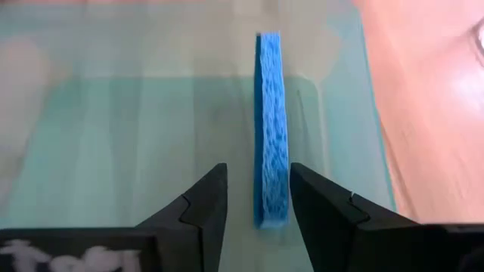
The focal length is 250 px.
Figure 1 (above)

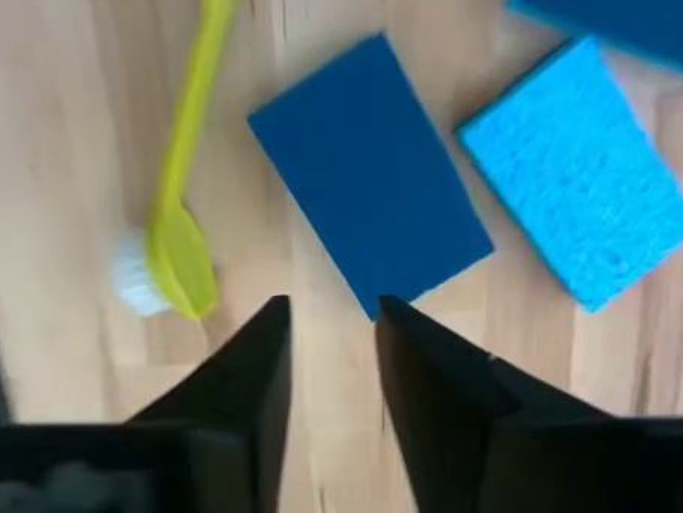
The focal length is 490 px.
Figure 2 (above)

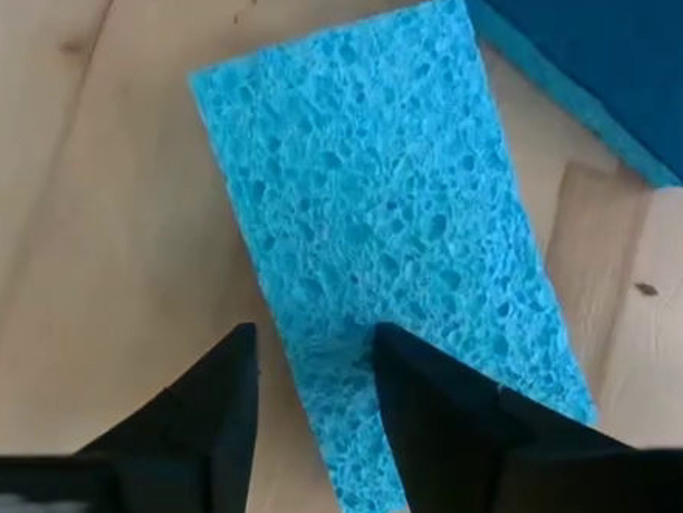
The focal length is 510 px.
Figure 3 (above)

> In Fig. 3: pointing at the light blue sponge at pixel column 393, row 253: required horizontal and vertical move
right by 0.6 inches; up by 0.8 inches
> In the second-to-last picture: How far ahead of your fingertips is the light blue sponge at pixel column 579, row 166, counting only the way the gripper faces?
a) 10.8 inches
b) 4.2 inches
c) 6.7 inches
b
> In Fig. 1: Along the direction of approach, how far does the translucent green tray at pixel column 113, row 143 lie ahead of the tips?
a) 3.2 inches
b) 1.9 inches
a
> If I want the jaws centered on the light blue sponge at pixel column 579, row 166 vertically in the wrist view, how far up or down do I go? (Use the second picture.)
up by 0.5 inches
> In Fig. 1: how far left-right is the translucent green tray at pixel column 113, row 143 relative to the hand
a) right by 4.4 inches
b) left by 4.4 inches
b
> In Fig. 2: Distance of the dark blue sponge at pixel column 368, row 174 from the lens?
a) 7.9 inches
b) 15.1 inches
a
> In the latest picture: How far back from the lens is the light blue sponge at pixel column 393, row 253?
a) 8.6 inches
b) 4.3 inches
b
